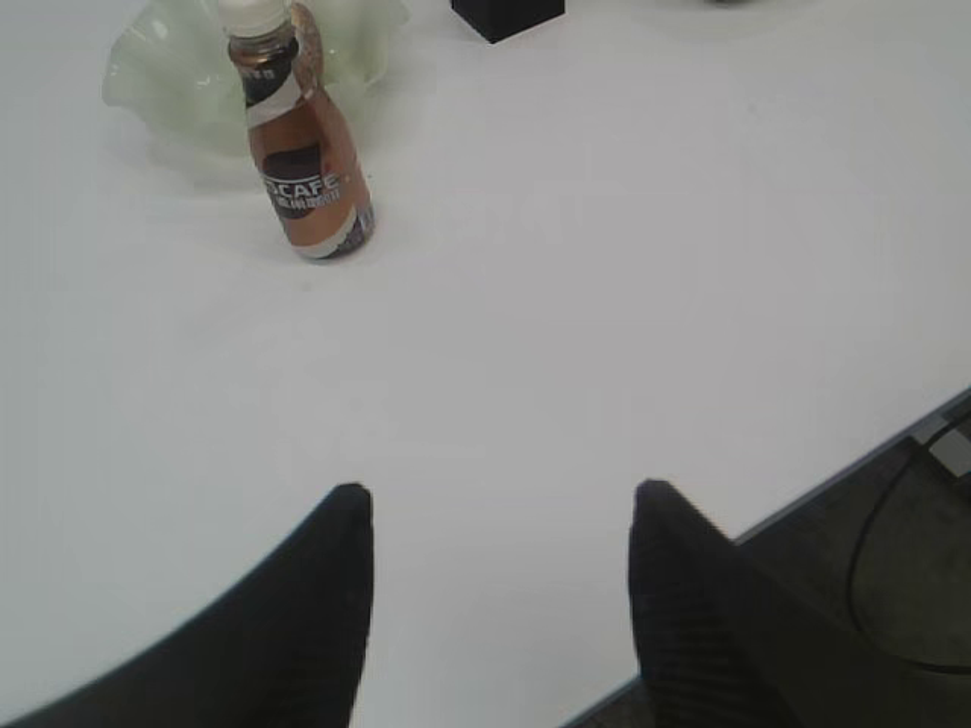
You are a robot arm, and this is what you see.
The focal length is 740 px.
Looking down the gripper's axis, the fingertips are behind the coffee bottle @ column 304, row 143 by 0.32 m.
Relative to the jaws, the side-to-side position of the coffee bottle @ column 304, row 143 is 0.10 m left.
